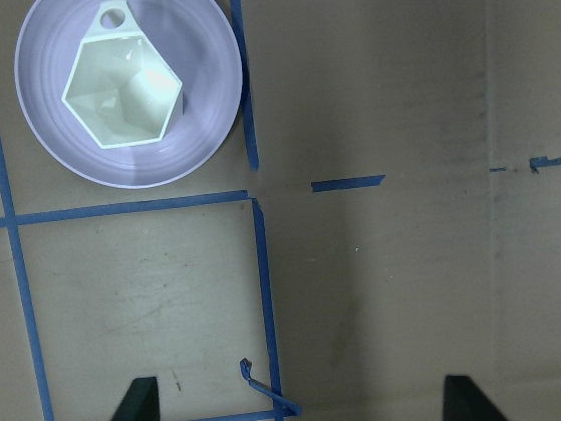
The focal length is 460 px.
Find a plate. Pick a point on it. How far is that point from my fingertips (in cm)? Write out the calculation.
Where the fingertips would meet: pixel (303, 380), depth: about 16.0 cm
Plate: pixel (179, 16), depth: about 42.5 cm
Forward = object depth - fingertip depth = 42.5 - 16.0 = 26.5 cm
Right of the fingertips: about -9.4 cm
Down from the fingertips: about -23.7 cm
Total distance = sqrt(forward^2 + right^2 + down^2) = sqrt(26.5^2 + (-9.4)^2 + (-23.7)^2) = 36.8 cm
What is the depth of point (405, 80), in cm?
45.1
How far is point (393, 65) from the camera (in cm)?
44.8
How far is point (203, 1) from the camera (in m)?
0.414
